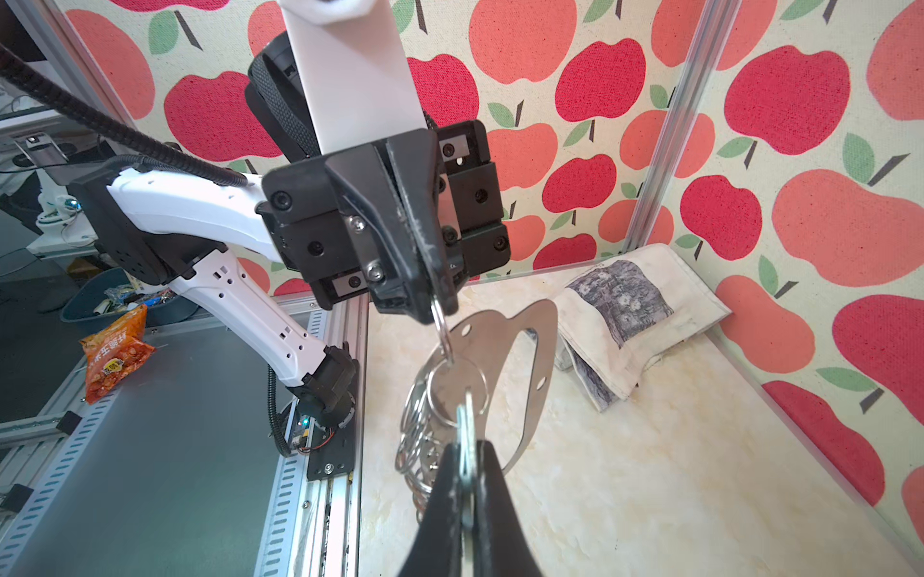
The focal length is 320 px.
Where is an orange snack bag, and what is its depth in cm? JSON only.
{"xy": [117, 351], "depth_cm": 62.1}
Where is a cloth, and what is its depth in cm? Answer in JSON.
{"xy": [640, 303], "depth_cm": 64.5}
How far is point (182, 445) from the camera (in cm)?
55.2
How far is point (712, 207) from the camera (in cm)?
65.6
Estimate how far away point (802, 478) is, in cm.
48.8
